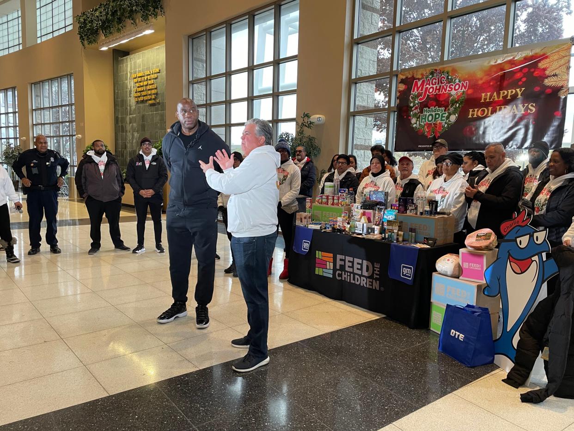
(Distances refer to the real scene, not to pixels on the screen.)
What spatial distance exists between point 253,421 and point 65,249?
5360 mm

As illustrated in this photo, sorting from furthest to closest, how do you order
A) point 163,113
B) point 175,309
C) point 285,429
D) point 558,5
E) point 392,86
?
point 163,113 → point 392,86 → point 558,5 → point 175,309 → point 285,429

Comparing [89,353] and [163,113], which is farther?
[163,113]

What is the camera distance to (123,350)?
298 cm

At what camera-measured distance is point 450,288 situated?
3248 millimetres

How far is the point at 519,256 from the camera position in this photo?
2.81 m

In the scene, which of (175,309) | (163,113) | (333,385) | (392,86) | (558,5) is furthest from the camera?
(163,113)

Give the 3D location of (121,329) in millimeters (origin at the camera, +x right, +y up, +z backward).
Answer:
(-1291, -888, -3369)

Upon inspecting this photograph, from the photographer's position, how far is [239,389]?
248cm

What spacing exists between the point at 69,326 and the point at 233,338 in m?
1.33

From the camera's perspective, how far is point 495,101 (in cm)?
577

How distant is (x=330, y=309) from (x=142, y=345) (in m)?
1.68

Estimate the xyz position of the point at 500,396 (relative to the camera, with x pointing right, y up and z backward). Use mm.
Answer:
(1230, -1043, -2492)

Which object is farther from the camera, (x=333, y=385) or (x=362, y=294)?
(x=362, y=294)

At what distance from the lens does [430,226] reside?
3.66 m

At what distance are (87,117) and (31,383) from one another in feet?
45.6

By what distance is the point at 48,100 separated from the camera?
55.9ft

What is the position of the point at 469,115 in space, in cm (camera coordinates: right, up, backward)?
(256, 141, -607)

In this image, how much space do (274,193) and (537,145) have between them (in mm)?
3126

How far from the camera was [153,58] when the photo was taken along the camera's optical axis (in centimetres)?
1356

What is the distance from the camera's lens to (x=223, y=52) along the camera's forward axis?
10680mm

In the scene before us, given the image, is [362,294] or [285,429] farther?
[362,294]

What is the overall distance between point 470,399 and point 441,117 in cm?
485
